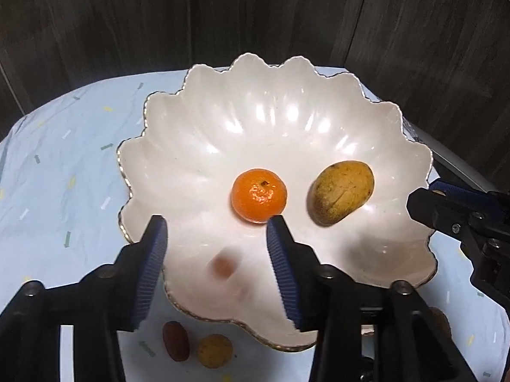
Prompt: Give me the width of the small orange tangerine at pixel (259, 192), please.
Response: 4.6 centimeters

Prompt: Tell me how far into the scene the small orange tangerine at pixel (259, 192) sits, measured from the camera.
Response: 20.3 centimeters

